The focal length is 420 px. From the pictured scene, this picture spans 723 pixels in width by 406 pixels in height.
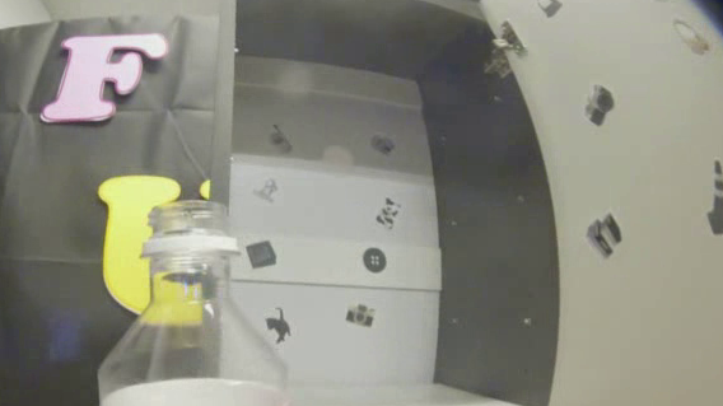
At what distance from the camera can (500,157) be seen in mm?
564

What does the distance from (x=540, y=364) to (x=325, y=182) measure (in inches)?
17.65

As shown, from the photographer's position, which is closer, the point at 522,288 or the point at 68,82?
the point at 522,288

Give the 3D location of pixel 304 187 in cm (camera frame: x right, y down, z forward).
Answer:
(-9.1, -2.8, 66.0)

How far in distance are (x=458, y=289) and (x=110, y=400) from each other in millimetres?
594

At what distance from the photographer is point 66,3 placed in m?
1.928

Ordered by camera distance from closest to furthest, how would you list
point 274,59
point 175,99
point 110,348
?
point 110,348, point 274,59, point 175,99

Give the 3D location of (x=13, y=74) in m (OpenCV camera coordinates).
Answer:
(-0.834, -0.456, 0.737)

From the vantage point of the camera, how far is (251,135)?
0.666m

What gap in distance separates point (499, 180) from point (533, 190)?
0.079 metres

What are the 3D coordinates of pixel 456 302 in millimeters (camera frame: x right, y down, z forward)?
(158, 165, 623)

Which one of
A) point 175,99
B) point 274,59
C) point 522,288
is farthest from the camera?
point 175,99

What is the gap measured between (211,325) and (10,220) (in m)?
0.809

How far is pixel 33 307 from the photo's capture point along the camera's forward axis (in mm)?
550

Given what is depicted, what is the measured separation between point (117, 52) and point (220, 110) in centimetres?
84.2

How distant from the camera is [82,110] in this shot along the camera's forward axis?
0.766 meters

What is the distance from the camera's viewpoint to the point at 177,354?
0.092 metres

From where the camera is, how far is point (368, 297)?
626 mm

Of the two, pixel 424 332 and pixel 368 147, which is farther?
pixel 368 147

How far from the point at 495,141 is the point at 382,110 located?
26.8cm

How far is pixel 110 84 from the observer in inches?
32.83

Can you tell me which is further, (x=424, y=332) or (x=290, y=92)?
(x=290, y=92)

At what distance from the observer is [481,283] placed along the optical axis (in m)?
0.572
